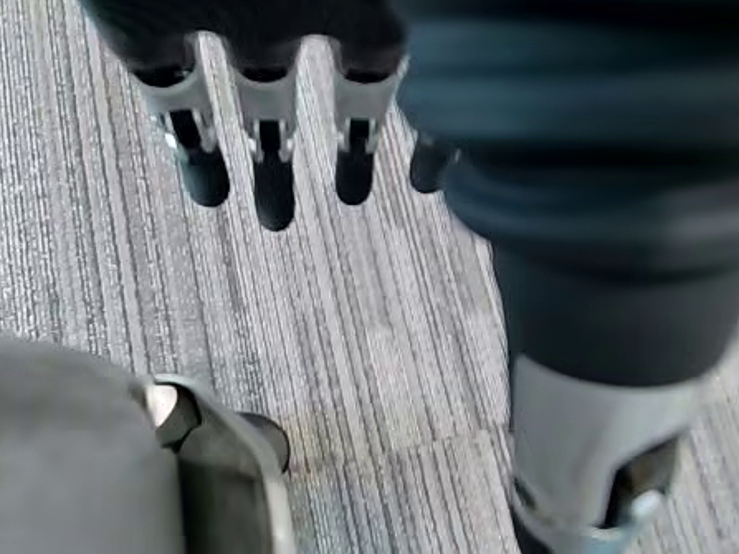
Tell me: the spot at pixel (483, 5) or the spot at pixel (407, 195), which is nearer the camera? spot at pixel (483, 5)
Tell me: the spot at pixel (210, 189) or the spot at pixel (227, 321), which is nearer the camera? spot at pixel (210, 189)
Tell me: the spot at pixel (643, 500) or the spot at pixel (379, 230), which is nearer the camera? spot at pixel (643, 500)
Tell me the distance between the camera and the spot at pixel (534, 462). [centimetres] 7
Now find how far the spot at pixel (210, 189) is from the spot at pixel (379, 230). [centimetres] 32
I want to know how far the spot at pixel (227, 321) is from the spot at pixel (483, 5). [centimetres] 38
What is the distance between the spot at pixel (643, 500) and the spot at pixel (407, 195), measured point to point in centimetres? 46
